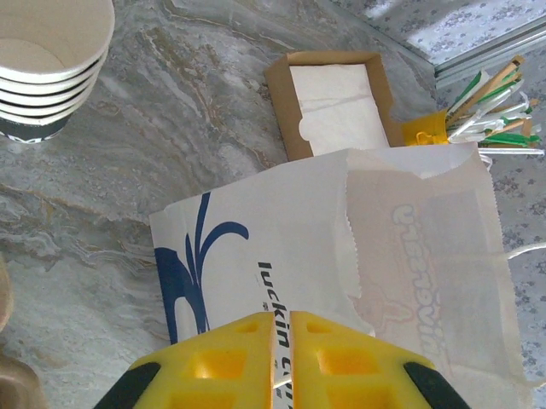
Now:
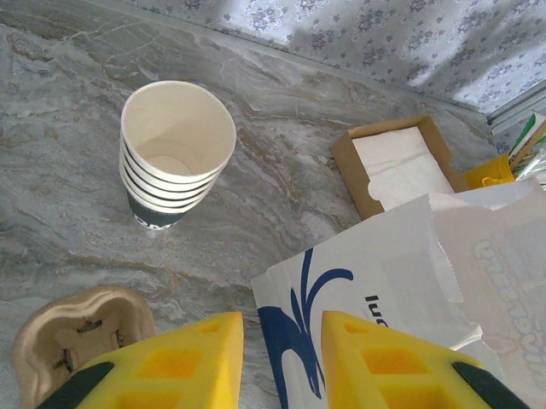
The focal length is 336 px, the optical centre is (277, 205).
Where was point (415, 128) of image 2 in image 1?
[362, 66]
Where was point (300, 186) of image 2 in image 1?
[223, 112]
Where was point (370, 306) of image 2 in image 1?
[262, 273]
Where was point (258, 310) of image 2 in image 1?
[155, 250]
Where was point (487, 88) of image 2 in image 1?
[442, 35]
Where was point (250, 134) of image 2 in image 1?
[167, 36]
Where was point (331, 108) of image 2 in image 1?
[273, 24]
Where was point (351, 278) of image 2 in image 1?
[246, 236]
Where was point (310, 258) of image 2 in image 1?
[207, 204]
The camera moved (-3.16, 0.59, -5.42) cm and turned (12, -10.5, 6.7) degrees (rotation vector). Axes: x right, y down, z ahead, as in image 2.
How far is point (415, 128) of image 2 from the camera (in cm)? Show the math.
Same point in image 1: (362, 66)
Lens distortion: small
With the camera's turn undone = (362, 66) rotated by (-12, 10.5, -6.7) degrees = (410, 125)
Disparity in x = 410 − 415 = -5 px, too small to triangulate
Depth ≈ 63.9 cm
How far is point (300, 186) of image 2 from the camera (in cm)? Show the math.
Same point in image 1: (223, 112)
Lens distortion: small
With the camera's turn undone = (223, 112) rotated by (-12, 10.5, -6.7) degrees = (280, 188)
Disparity in x = 280 − 300 = -20 px
Pixels from centre = 280 − 277 = 3 px
Depth = (focal length × move right − pixels from centre × move ahead) / disparity = (336 × (-3.16) − 3 × (-5.42)) / (-20) = (-1061.76 − (-16.26)) / (-20) = -1045.5 / (-20) = 52.3 cm
